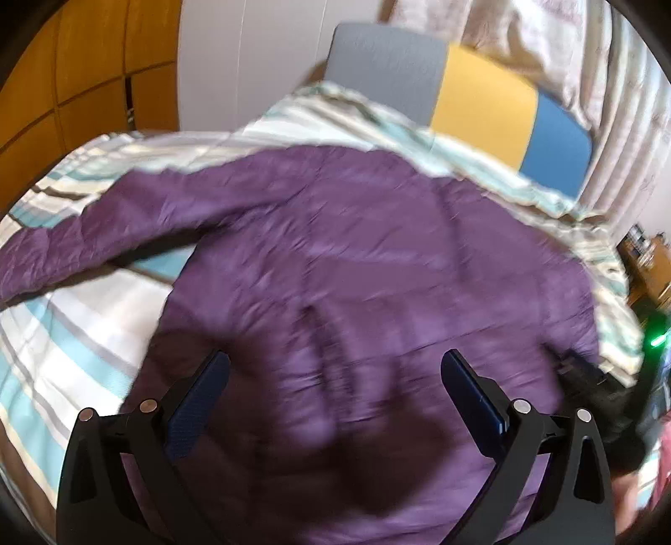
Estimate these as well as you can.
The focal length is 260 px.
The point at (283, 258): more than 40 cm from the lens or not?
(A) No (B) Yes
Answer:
A
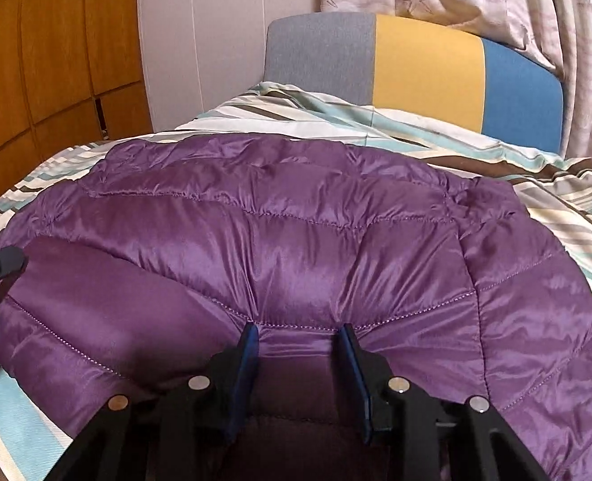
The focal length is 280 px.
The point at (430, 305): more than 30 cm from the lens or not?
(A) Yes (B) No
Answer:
B
